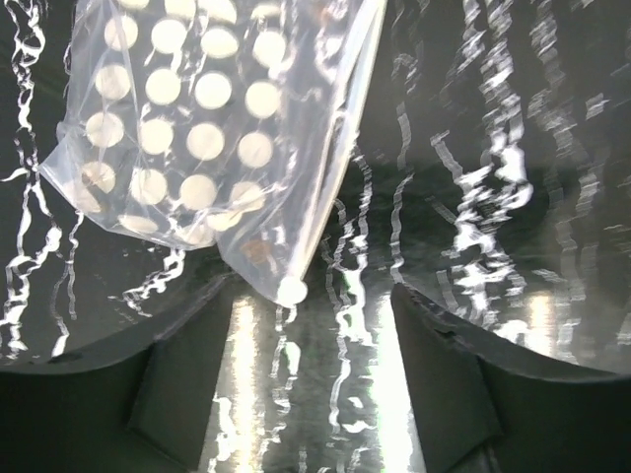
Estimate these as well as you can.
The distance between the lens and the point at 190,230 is 32 centimeters.
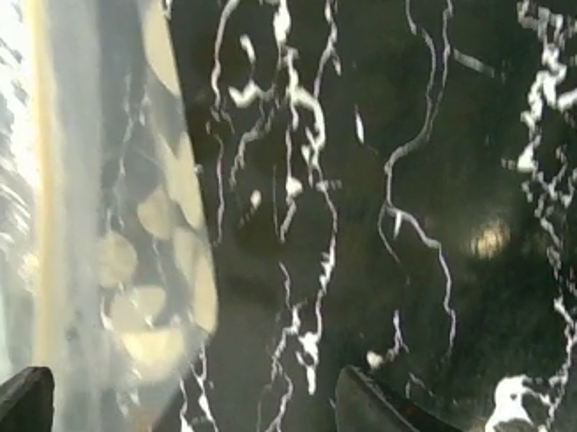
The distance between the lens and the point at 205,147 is 34 centimeters.
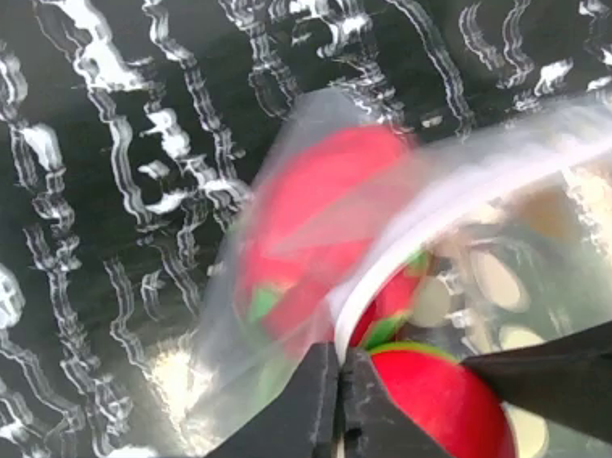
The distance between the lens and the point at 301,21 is 38 centimeters.
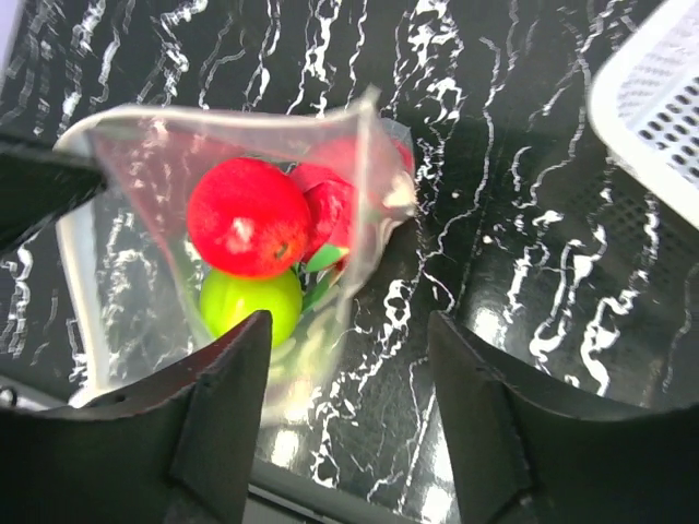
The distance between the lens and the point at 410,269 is 39 centimeters.
